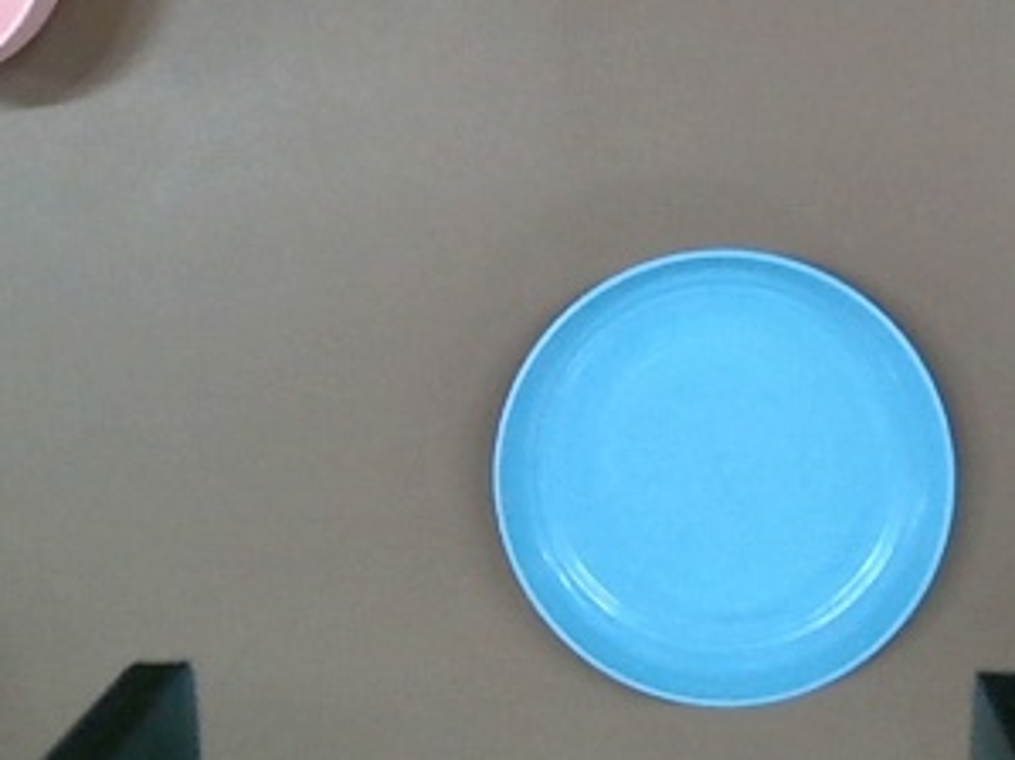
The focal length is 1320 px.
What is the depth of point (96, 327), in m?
0.60
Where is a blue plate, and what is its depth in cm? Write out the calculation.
Position in the image: (724, 449)
Endpoints: (497, 478), (952, 478)
Size in pixels = 952 - 497 = 455 px
Actual size ≈ 19.9 cm
Depth = focal length × actual size / size in pixels = 1320 × 19.9 / 455 = 57.7 cm
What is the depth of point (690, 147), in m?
0.59
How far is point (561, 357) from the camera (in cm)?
58.1
